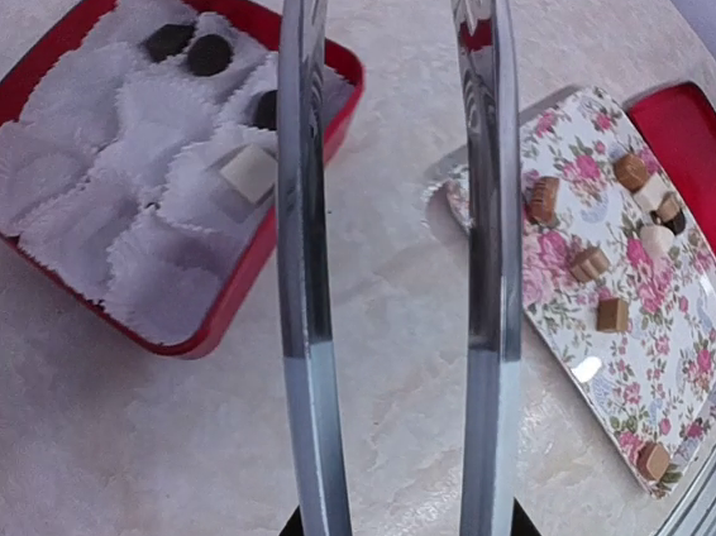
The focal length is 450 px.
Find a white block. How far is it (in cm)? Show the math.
Location: (252, 171)
Edges: (236, 189), (269, 155)
Apparent size = √((269 − 236)² + (189 − 155)²) = 47 px
Physical size ≈ 2.6 cm
Distance = focal length × physical size / apparent size = 450 × 2.6 / 47 = 24.9 cm
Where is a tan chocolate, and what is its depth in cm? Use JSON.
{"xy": [611, 312], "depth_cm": 28.8}
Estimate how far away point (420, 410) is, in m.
0.25
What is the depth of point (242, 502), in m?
0.21
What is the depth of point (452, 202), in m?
0.28
